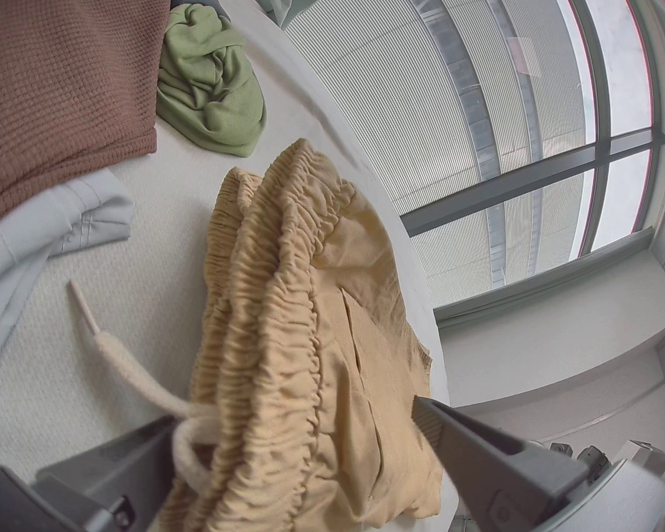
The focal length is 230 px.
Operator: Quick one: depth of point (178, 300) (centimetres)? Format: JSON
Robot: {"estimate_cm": 8.0}
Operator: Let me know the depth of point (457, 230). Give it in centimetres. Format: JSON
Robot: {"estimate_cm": 156.3}
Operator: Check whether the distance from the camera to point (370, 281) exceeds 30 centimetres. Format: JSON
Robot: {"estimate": false}
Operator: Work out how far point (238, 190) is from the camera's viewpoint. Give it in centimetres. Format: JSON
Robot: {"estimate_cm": 9.6}
